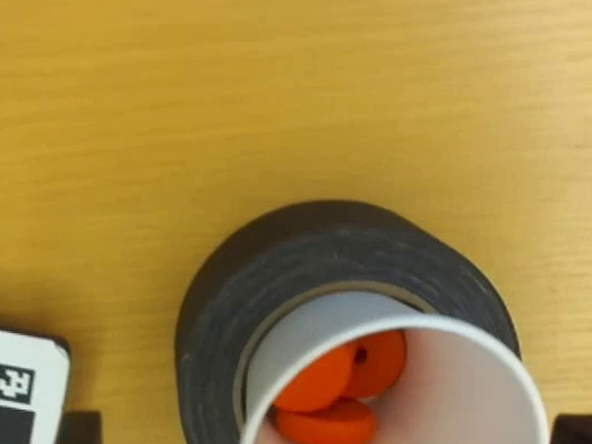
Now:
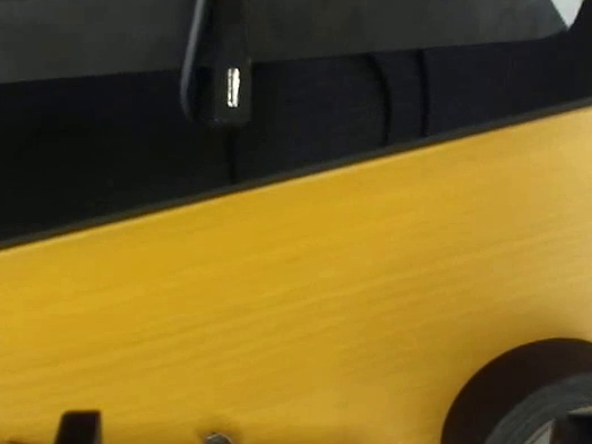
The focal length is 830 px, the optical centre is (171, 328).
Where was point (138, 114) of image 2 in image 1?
hidden
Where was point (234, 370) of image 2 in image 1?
out of view
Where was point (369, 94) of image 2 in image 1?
hidden
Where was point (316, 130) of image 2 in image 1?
hidden
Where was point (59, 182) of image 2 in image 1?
out of view
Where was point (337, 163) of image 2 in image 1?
out of view
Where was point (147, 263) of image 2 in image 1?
out of view
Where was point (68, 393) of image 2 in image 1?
out of view
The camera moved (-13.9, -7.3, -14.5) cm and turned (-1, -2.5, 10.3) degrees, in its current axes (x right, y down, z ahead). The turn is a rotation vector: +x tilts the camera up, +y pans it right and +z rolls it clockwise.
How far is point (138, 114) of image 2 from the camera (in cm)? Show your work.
In image 1: hidden, so can't triangulate
Depth by eye: about 125.1 cm
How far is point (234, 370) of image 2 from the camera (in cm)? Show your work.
In image 1: out of view, so can't triangulate
Depth by eye: about 45.9 cm
